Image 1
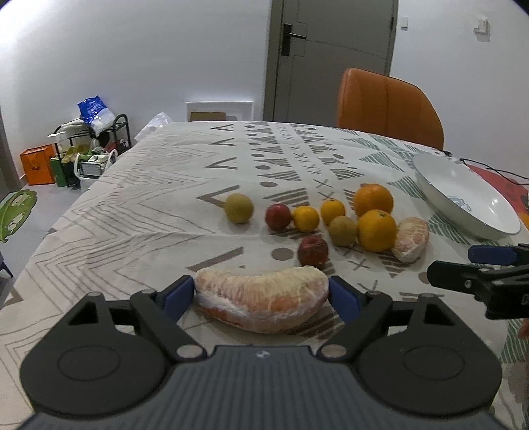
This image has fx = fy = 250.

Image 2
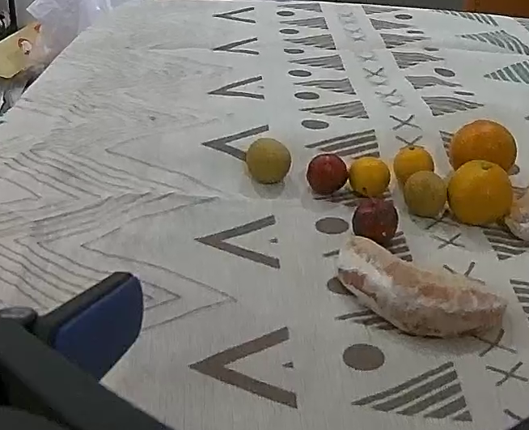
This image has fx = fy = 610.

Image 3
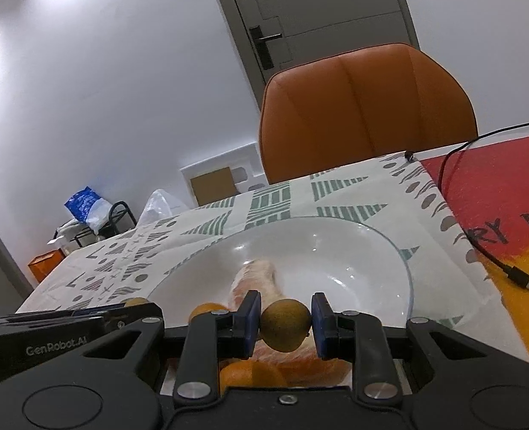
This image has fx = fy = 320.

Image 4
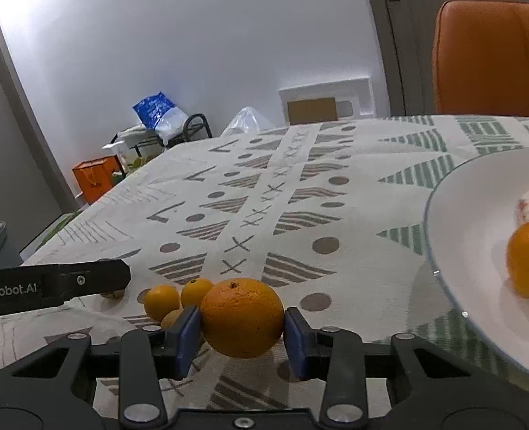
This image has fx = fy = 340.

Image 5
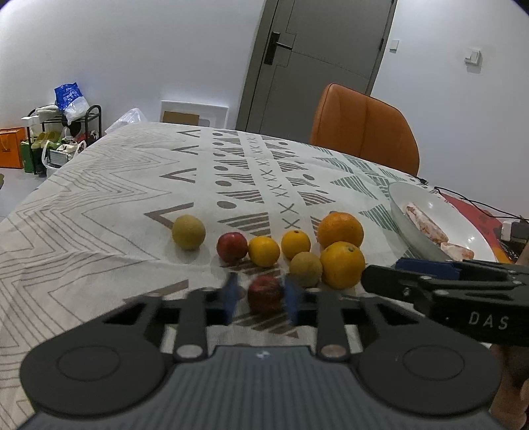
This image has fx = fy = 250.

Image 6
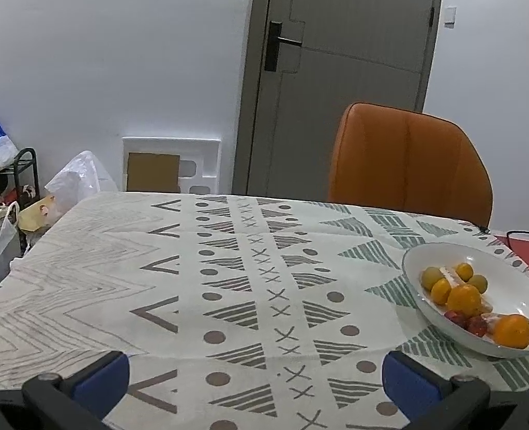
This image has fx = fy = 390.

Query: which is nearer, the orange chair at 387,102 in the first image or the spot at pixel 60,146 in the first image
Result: The orange chair at 387,102 in the first image.
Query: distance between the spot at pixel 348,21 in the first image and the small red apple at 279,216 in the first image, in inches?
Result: 67.5 in.
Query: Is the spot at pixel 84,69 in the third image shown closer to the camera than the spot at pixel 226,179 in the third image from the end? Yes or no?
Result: No.
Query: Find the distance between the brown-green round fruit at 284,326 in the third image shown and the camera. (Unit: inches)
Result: 4.4 in.
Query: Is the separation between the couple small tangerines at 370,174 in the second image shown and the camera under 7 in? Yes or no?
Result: No.
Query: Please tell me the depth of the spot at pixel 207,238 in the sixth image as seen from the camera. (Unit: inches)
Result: 18.2 in.
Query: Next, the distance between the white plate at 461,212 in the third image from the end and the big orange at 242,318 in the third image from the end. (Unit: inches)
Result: 5.9 in.
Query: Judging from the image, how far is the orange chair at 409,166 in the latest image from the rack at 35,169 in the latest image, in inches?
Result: 65.0 in.
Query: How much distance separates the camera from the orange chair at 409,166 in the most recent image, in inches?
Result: 35.5 in.
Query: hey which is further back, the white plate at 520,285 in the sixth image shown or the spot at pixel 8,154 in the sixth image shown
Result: The spot at pixel 8,154 in the sixth image shown.
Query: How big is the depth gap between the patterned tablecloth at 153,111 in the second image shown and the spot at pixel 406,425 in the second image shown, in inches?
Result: 7.4 in.
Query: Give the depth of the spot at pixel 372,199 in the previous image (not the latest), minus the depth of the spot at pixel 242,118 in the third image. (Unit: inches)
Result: -49.4 in.
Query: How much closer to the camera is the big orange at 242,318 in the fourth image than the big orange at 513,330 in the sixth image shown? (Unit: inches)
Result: 7.0 in.
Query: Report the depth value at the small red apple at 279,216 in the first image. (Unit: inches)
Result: 8.2 in.
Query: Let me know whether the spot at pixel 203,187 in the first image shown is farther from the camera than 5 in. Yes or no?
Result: Yes.
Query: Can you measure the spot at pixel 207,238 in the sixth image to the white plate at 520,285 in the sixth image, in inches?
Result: 15.8 in.
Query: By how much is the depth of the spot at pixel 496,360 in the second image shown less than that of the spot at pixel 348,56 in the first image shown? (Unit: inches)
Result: 41.8 in.
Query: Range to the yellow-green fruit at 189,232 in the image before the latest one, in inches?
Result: 6.9 in.
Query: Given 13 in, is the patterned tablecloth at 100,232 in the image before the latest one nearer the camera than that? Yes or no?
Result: Yes.
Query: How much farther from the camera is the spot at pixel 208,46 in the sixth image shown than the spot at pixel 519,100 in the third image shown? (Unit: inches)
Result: 34.9 in.
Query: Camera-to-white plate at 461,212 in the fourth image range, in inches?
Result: 7.4 in.
